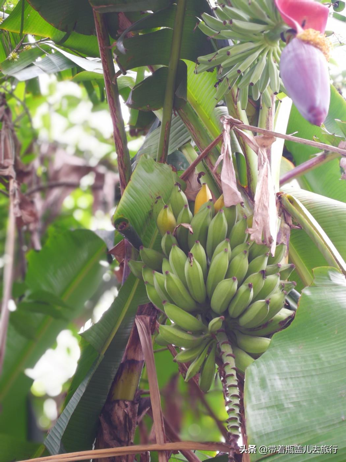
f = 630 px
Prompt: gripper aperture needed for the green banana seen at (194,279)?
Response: 0.04 m

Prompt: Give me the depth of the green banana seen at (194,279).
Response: 1.40 m

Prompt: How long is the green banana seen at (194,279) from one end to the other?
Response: 0.11 m

